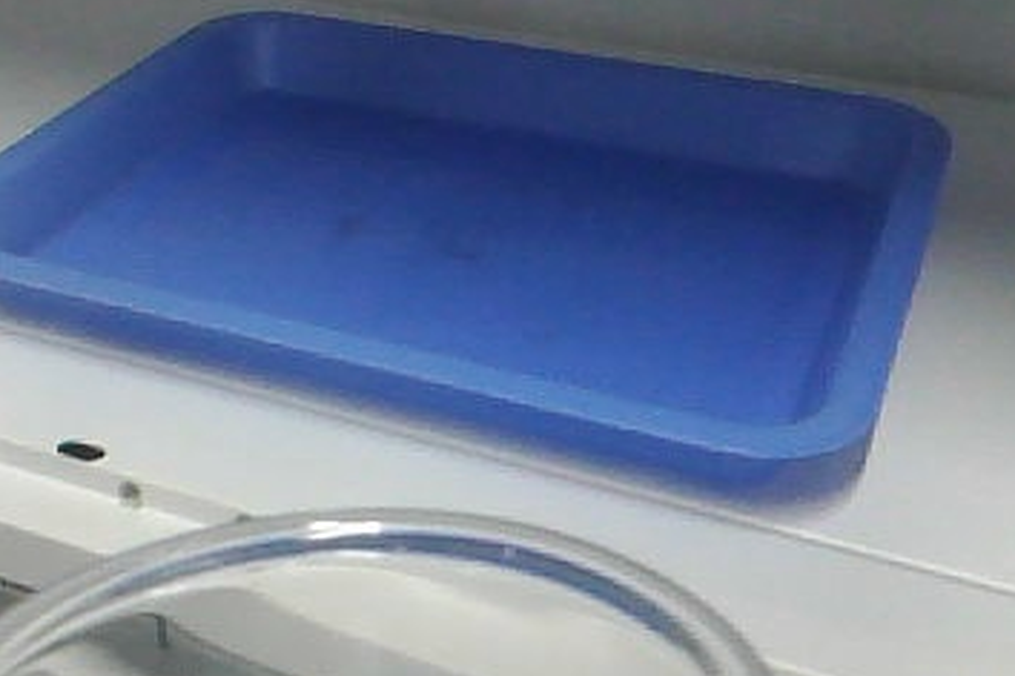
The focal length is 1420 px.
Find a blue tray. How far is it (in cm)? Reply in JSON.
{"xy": [420, 227], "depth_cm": 55.2}
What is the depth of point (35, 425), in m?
0.450
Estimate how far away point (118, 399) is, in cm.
46.2
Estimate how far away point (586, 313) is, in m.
0.500
